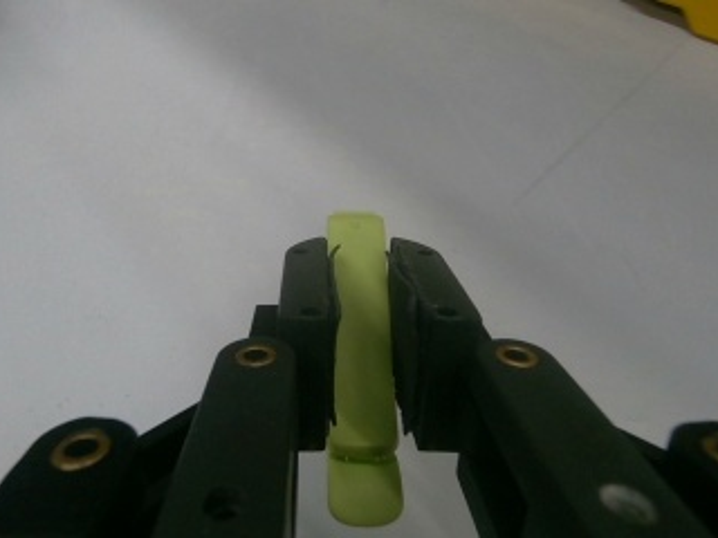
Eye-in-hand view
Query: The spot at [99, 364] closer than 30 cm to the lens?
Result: Yes.
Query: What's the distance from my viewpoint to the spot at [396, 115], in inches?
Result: 7.7 in.
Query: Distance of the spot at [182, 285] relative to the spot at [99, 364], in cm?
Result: 3.5 cm.
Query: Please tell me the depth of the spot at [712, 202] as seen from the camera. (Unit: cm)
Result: 16.6 cm.
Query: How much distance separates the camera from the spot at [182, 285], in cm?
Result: 15.9 cm.
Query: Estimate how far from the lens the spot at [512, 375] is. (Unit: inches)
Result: 2.7 in.
